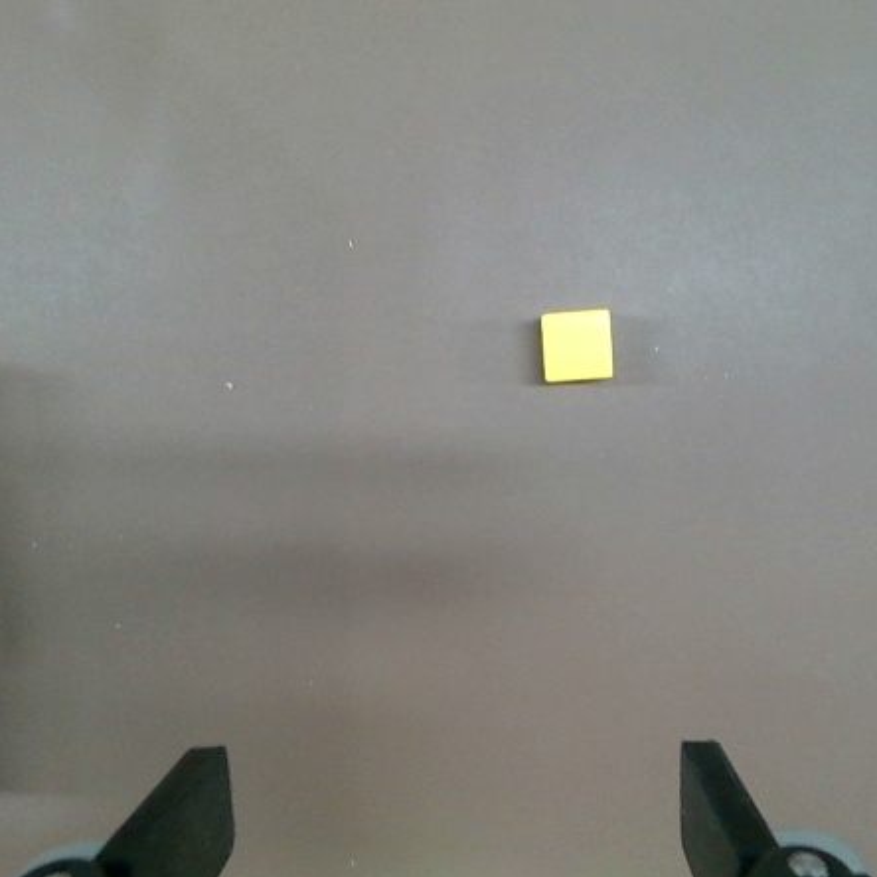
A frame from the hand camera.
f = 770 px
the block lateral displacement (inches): right 2.7
